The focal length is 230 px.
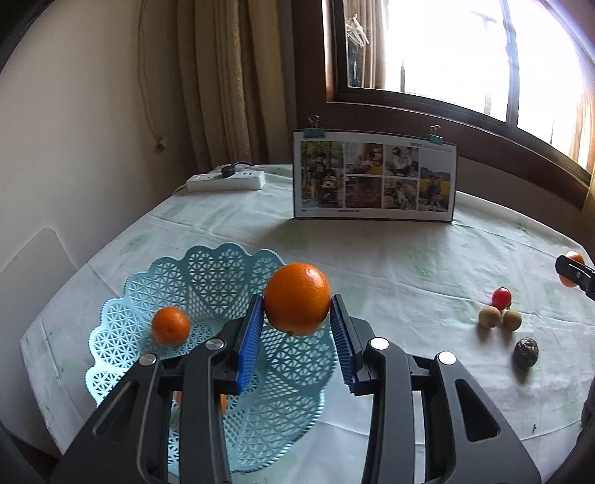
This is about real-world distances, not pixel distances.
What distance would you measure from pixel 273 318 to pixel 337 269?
17.7 cm

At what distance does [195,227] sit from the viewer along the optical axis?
0.368m

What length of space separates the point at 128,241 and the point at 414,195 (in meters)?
0.523

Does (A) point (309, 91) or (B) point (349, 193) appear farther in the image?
(A) point (309, 91)

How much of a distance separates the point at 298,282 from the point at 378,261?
0.203 m

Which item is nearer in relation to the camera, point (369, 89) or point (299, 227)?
point (299, 227)

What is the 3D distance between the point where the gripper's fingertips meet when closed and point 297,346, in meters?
0.068

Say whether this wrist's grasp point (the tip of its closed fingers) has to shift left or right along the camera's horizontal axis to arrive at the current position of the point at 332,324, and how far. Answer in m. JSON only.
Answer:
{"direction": "right", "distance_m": 0.018}

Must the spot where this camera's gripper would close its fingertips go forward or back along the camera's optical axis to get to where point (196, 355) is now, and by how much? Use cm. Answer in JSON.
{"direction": "back", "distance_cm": 6.3}

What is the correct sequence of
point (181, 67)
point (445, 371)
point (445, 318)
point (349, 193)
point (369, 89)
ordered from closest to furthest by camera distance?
point (445, 371) → point (445, 318) → point (349, 193) → point (181, 67) → point (369, 89)

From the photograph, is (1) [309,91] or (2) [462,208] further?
(1) [309,91]

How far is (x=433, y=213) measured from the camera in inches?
13.88

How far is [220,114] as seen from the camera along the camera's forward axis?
680mm

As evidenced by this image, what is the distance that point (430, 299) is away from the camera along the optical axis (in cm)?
22.8

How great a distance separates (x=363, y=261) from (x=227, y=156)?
0.693 m

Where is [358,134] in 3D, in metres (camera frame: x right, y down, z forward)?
(0.100, -0.172, 0.322)

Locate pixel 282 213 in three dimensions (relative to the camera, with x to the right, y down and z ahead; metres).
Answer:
(-0.022, -0.053, 0.392)

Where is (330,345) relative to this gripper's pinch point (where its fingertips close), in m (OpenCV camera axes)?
(0.024, 0.033, 0.012)

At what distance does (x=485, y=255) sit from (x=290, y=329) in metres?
0.353

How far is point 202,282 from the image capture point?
0.233 meters

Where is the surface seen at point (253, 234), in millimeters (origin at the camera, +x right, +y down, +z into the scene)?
(-64, -15, 345)

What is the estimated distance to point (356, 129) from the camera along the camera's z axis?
27.32 inches

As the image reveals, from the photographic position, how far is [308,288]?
0.368 ft

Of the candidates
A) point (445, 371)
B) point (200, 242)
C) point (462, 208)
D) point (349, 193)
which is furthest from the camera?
point (462, 208)

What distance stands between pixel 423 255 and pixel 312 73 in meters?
0.703

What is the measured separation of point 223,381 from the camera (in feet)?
0.203

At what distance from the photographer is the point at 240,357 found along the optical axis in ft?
0.233
